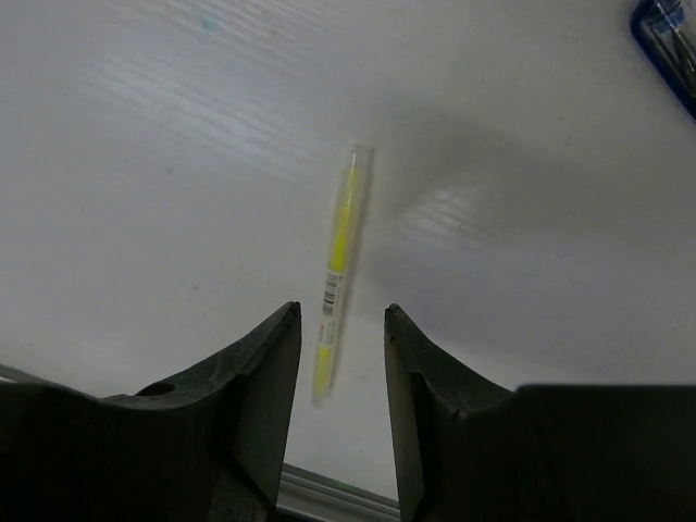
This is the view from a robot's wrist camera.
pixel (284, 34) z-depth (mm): 134
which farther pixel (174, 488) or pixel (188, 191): pixel (188, 191)
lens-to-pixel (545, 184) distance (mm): 151
